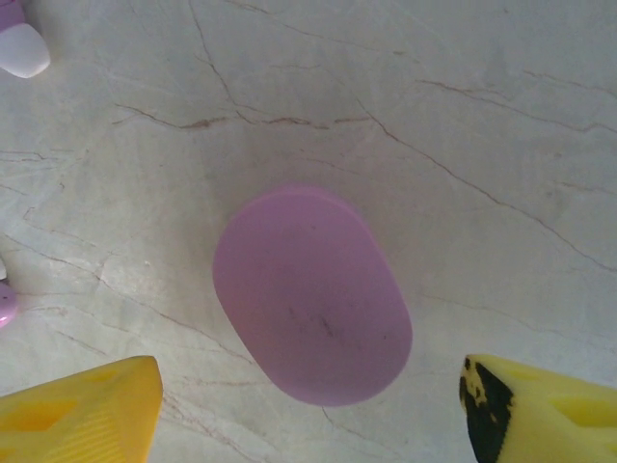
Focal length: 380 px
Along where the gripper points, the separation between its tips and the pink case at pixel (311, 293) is 0.7 centimeters.
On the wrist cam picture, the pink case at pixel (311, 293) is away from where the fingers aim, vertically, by 1.9 centimeters up.
